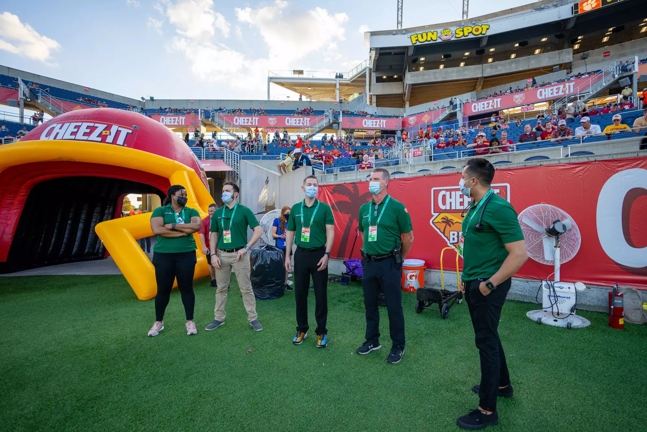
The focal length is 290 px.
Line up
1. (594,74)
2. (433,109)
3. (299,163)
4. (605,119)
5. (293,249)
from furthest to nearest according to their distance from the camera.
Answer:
(433,109) → (594,74) → (605,119) → (299,163) → (293,249)

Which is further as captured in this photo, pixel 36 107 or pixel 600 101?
pixel 36 107

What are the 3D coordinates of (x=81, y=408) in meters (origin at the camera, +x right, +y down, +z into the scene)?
(-2.00, 1.59, 2.44)

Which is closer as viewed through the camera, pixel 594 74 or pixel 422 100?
pixel 594 74

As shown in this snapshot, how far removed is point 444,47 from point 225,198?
3739 cm

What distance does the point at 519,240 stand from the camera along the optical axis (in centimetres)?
200

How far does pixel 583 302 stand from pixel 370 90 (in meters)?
37.1

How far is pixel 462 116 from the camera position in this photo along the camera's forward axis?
24891mm

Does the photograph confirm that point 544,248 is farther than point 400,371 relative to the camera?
Yes

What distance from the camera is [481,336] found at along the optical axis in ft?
7.12

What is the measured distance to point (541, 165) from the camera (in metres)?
4.96

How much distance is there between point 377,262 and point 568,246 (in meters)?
3.26

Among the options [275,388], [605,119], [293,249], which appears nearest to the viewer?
[275,388]

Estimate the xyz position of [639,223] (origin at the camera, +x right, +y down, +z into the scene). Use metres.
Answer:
(4.45, 0.10, 4.16)

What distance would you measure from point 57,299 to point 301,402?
572cm

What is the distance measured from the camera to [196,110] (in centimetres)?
3562

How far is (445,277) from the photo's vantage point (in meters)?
5.78

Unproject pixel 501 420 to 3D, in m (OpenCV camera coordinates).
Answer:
(1.35, 1.55, 2.24)

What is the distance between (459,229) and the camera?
5691 mm

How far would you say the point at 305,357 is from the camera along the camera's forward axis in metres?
3.27

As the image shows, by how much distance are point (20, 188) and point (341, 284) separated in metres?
8.00

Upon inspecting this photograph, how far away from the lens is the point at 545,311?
4.25 metres

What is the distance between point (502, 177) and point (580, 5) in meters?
34.5
